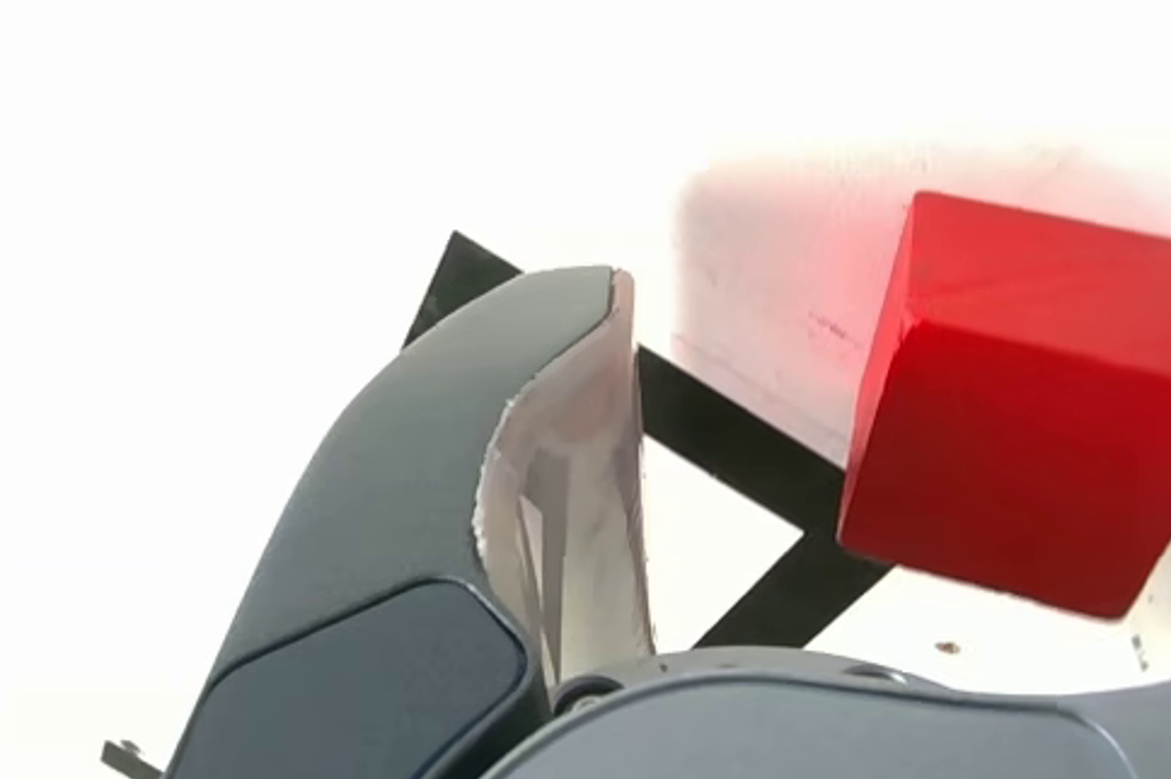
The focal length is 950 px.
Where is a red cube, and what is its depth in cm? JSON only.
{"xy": [1053, 397], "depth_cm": 10.7}
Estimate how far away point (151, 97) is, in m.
0.18
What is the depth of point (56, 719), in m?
0.34
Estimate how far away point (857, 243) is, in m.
0.15
